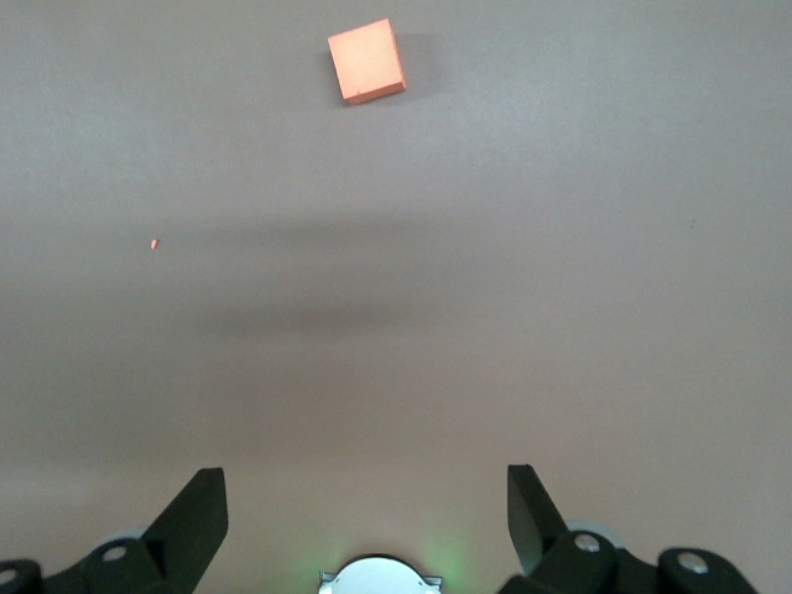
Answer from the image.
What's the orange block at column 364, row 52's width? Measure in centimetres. 6.4 cm
